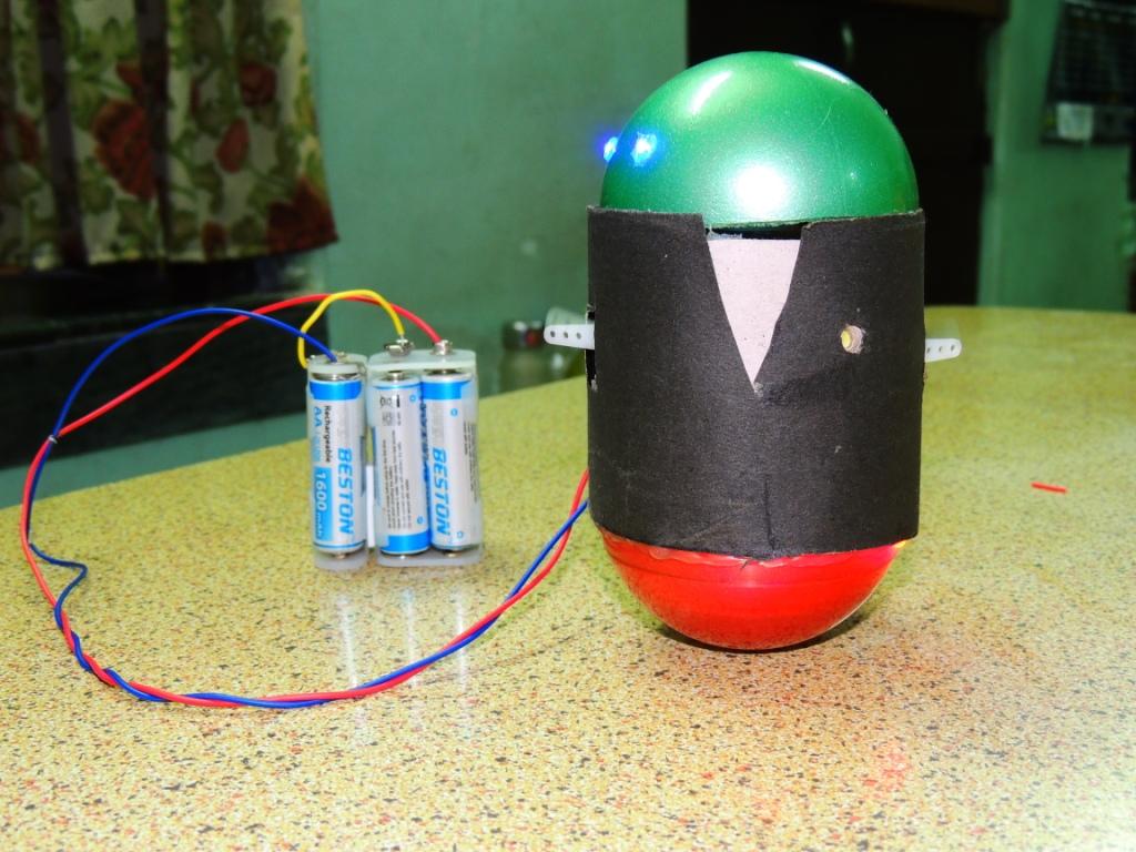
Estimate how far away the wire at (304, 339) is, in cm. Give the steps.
Edges: (21, 504), (588, 504)
Real span ~ 14.2 cm
Apparent span = 588 - 21 = 567 px
Focal length ~ 1410 px
Distance from the camera = focal length * real span / apparent span = 1410 * 14.2 / 567 = 35.3 cm
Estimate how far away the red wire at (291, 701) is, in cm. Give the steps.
Edges: (21, 500), (586, 500)
Real span ~ 14.2 cm
Apparent span = 586 - 21 = 565 px
Distance from the camera = focal length * real span / apparent span = 1410 * 14.2 / 565 = 35.4 cm
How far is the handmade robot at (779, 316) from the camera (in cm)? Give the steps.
Edges: (753, 53), (753, 652)
Real span ~ 13.8 cm
Apparent span = 652 - 53 = 599 px
Distance from the camera = focal length * real span / apparent span = 1410 * 13.8 / 599 = 32.5 cm
